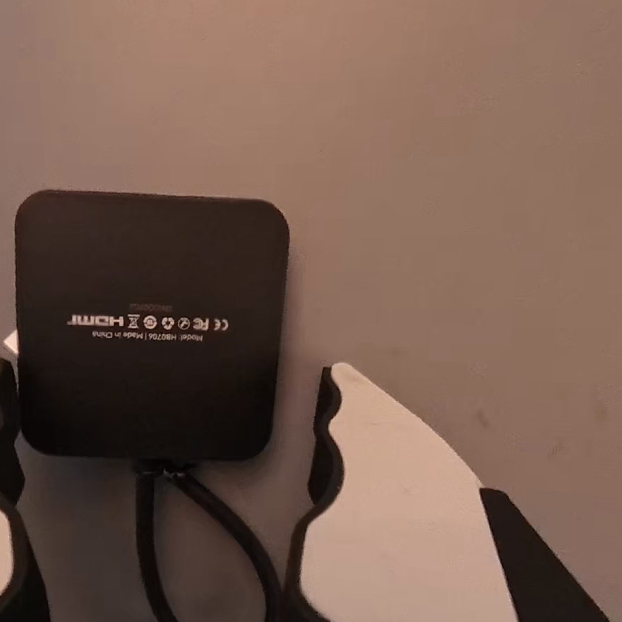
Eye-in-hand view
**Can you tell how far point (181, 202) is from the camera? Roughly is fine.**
Roughly 13 cm

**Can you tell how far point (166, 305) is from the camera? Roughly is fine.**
Roughly 13 cm

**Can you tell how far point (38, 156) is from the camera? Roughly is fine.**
Roughly 14 cm

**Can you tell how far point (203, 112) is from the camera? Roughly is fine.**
Roughly 14 cm

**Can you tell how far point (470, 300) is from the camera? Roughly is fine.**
Roughly 15 cm

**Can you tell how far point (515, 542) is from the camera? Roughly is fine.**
Roughly 9 cm

